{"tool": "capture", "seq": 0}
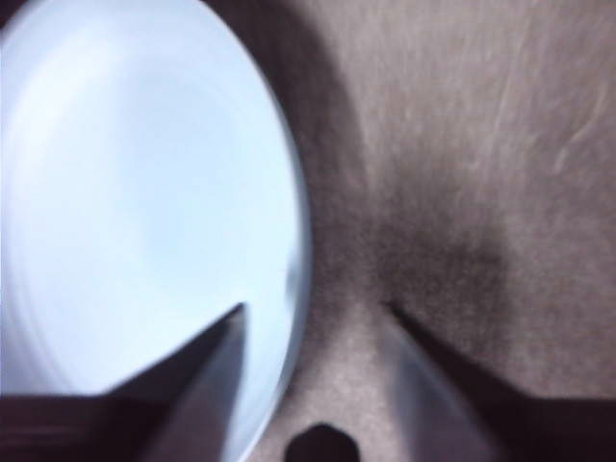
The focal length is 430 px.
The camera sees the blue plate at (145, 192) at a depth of 193 mm.
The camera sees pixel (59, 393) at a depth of 215 mm.
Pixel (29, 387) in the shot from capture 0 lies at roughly 216 mm from the camera.
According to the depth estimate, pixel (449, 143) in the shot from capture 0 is 135 mm from the camera.
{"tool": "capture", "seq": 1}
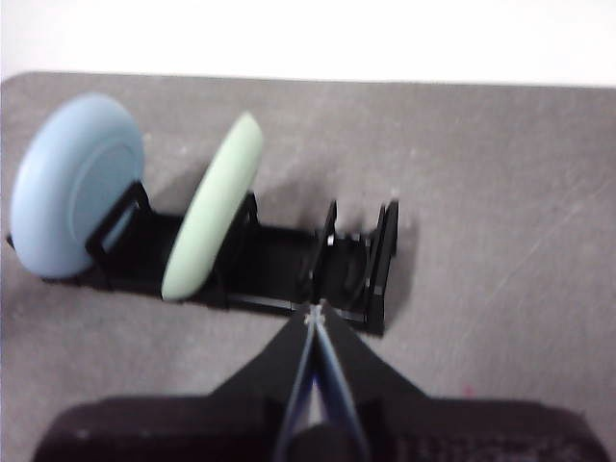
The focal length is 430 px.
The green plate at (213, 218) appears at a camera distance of 342 mm.
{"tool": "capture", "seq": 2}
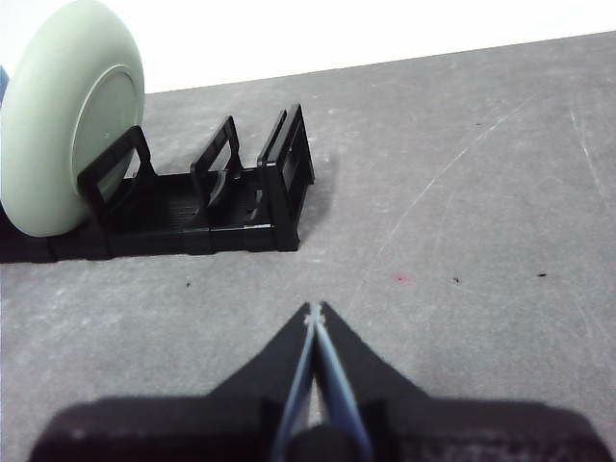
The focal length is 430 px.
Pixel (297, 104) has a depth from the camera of 398 mm.
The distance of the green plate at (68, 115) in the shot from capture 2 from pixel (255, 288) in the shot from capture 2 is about 176 mm.
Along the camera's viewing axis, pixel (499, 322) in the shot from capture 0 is 127 mm out.
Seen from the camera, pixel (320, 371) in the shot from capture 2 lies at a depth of 110 mm.
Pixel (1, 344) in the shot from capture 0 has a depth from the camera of 225 mm.
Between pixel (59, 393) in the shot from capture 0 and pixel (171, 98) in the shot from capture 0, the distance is 154 mm.
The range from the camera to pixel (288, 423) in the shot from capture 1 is 79 mm.
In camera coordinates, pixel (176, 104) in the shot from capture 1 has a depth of 773 mm.
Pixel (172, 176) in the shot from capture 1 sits 635 mm from the camera.
